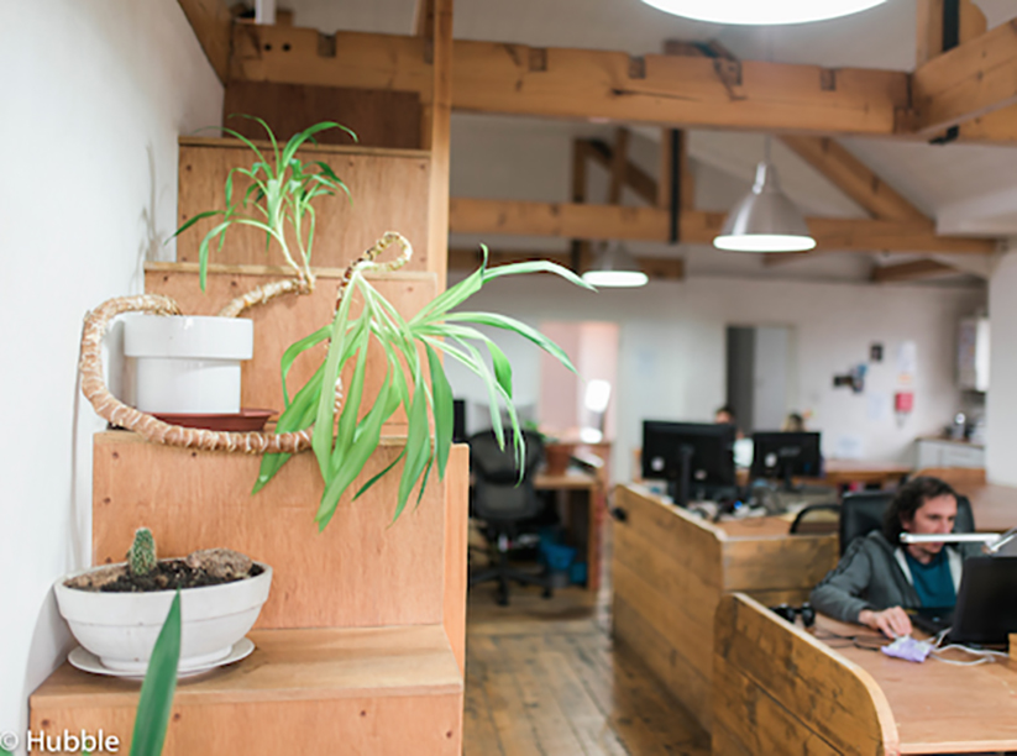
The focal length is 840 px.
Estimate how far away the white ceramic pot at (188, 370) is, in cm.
172.6
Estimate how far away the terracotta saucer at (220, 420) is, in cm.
173.3
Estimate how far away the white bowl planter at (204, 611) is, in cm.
137.5
